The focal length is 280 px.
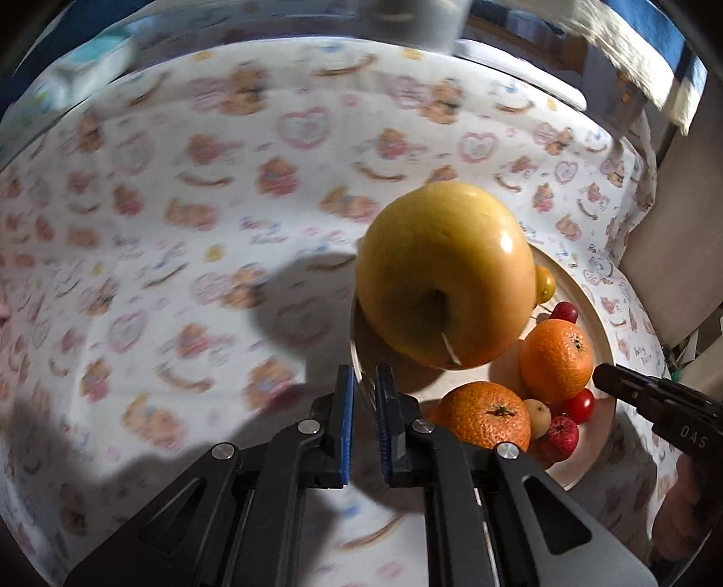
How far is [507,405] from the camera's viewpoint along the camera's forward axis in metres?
0.101

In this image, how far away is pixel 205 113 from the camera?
12.8cm

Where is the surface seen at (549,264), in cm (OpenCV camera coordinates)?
(16.2, -3.2, 19.7)

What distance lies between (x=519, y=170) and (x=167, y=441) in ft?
1.098

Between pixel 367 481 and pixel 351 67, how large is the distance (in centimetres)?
23.4

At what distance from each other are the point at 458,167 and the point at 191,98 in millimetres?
207

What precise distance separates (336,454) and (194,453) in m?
0.098

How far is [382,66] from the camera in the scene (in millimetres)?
128

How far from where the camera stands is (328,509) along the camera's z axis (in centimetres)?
10.6

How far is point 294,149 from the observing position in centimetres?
16.9

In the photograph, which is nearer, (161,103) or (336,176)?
(161,103)

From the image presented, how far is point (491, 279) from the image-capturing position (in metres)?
0.092

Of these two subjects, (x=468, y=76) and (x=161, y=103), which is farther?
(x=468, y=76)

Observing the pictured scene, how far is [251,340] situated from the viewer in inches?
6.07

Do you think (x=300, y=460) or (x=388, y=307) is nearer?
(x=300, y=460)

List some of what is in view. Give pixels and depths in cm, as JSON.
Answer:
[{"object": "plate", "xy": [597, 326], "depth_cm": 15.9}, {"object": "apple", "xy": [443, 275], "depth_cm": 9.8}, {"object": "cloth", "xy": [180, 225], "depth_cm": 19.1}]

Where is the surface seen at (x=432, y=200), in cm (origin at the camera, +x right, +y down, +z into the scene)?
(2.8, -3.9, 10.0)

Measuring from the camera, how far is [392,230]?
0.351ft
